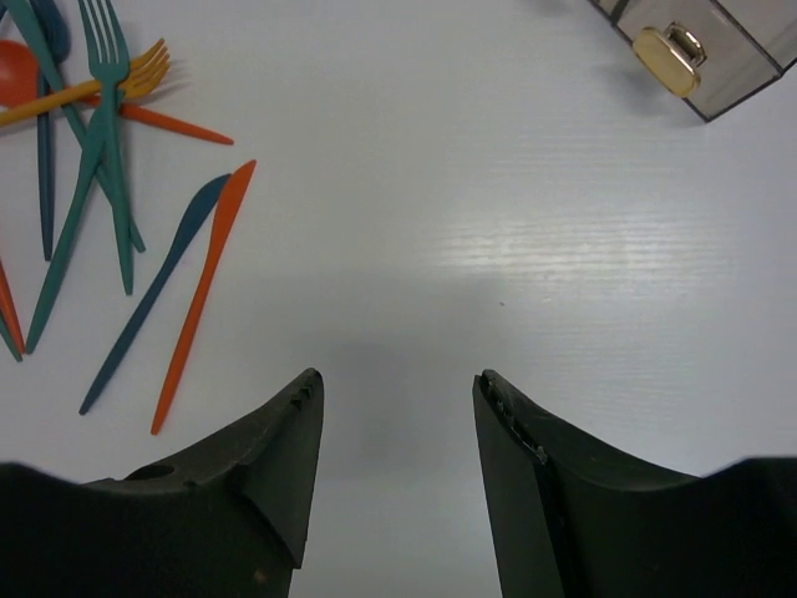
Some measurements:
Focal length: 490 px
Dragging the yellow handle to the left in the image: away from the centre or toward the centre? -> away from the centre
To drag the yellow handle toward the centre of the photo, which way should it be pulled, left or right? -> right
